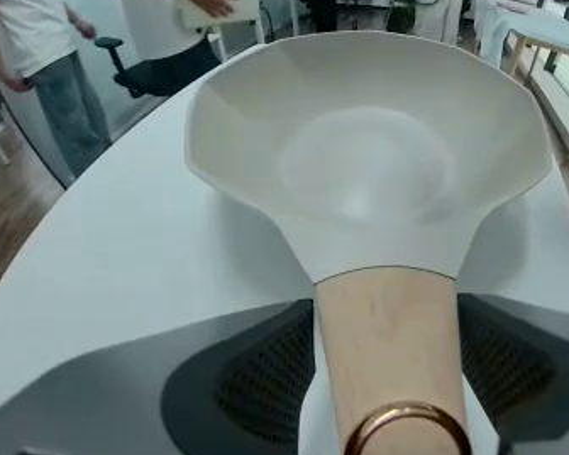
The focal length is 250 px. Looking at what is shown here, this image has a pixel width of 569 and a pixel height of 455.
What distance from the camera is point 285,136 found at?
28.2cm

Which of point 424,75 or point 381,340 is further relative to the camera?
point 424,75

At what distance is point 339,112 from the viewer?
299 millimetres

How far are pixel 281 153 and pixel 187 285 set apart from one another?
156 millimetres

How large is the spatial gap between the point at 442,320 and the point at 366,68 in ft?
1.051

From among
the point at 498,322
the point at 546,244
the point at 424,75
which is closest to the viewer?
the point at 498,322

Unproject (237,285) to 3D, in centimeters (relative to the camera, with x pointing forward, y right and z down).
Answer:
(21.2, -3.7, 4.5)

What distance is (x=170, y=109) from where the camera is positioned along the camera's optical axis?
39.9 cm

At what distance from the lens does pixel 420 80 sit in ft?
0.831

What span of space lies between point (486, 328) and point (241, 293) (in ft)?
0.567

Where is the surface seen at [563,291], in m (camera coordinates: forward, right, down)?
(0.125, 0.207, 0.067)

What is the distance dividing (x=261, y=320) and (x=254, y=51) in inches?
10.72

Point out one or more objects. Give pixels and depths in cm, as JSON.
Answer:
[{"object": "handle", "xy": [383, 337], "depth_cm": 7.6}, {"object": "pan bowl", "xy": [361, 142], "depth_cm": 27.1}]

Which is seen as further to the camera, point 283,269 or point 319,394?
point 283,269

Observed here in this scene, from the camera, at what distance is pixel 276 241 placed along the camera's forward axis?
0.224 m

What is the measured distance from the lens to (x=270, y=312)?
0.085 metres

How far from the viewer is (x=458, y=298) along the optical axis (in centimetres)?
7.8

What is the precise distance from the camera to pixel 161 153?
0.333 metres
